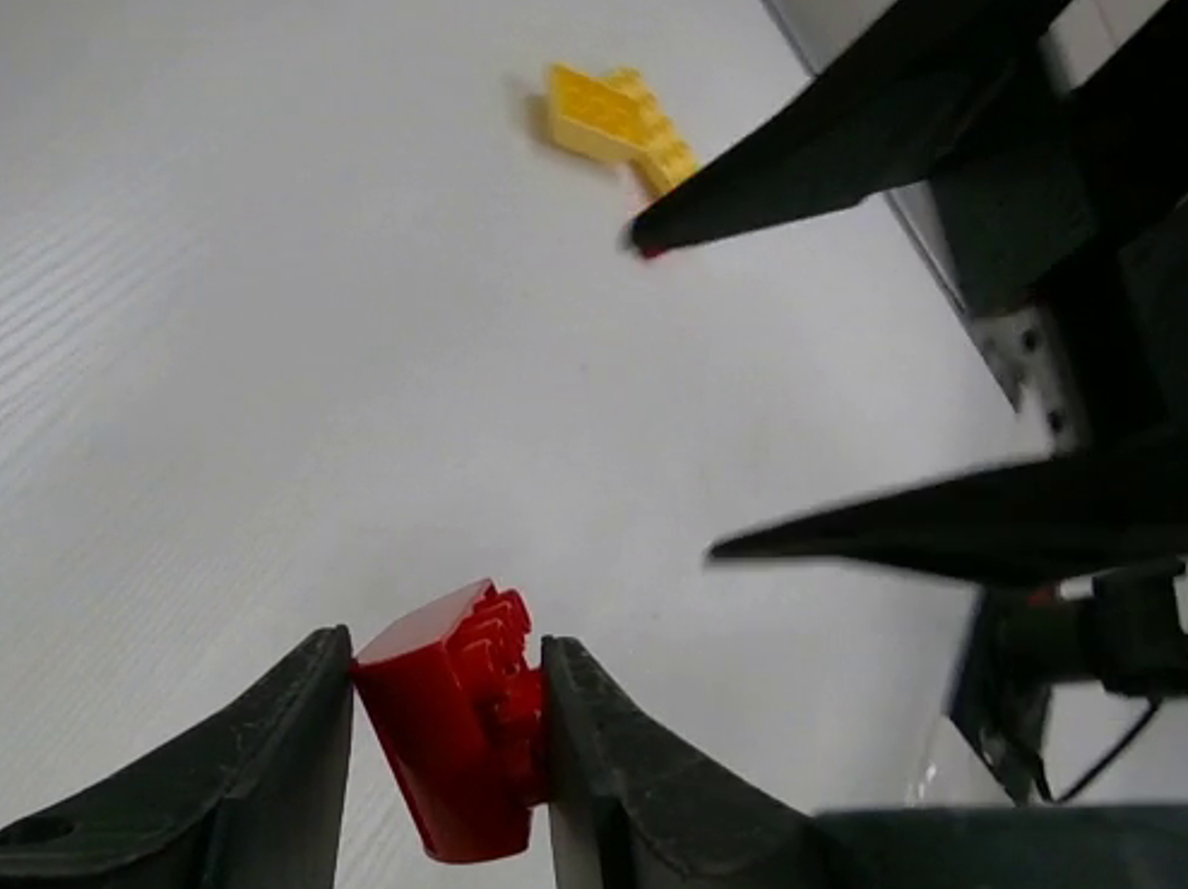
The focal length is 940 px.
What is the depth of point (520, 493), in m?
0.431
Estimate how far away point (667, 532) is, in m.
0.487
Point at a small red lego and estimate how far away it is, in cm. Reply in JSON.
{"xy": [450, 688], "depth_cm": 12.8}
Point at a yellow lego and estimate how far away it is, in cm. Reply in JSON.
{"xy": [595, 118], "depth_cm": 48.2}
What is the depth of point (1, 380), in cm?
30.5
